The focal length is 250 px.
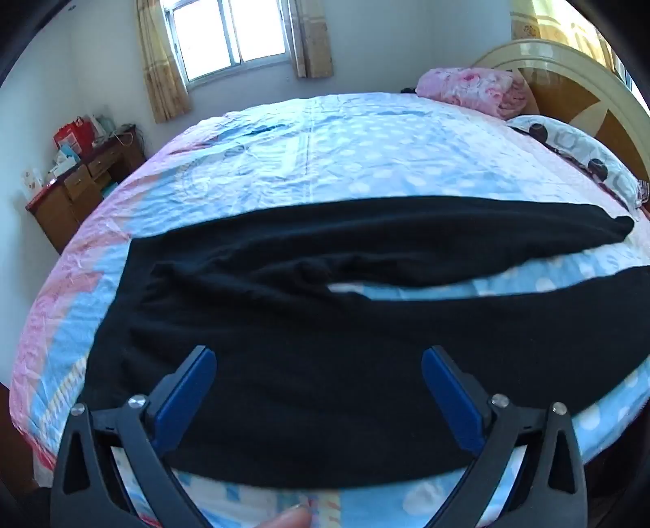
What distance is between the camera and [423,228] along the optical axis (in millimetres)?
242

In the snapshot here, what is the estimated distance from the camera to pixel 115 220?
1.288 feet

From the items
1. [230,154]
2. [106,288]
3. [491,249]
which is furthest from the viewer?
[230,154]

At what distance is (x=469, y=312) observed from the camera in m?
0.18

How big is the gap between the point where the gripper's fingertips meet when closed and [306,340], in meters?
0.06

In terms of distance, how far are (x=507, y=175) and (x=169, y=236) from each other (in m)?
0.59

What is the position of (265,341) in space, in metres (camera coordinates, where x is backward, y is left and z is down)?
(-0.188, 0.041, 0.050)

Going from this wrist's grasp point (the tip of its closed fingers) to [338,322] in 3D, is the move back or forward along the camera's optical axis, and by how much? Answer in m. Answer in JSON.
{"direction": "forward", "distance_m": 0.061}

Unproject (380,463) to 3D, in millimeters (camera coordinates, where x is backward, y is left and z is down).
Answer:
(-126, -41, 122)

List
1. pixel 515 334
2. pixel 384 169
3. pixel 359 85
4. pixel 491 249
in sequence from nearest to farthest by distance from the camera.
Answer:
pixel 515 334, pixel 491 249, pixel 384 169, pixel 359 85

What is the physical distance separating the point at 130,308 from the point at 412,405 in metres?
0.29

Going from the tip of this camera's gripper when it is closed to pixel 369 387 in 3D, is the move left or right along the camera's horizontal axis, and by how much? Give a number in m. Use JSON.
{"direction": "right", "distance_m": 0.036}

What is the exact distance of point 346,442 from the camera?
0.14 m

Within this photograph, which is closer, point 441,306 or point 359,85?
point 441,306

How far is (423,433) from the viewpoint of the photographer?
0.13 meters

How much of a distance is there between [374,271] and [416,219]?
0.08 metres

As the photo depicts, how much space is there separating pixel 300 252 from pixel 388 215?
11.3 cm

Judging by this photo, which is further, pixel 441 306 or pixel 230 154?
pixel 230 154

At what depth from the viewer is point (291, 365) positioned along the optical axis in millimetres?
175

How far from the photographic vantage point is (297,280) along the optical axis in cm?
20.8

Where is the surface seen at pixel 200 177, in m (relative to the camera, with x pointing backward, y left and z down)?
(-0.468, 0.255, -0.219)

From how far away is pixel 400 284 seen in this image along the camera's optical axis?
213 mm

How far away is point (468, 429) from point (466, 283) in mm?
177

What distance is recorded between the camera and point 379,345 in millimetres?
178

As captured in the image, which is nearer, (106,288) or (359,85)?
(106,288)

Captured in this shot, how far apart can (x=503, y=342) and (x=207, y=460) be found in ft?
0.81

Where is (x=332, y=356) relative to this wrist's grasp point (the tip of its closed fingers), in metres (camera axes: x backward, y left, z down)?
(-0.046, -0.011, 0.023)
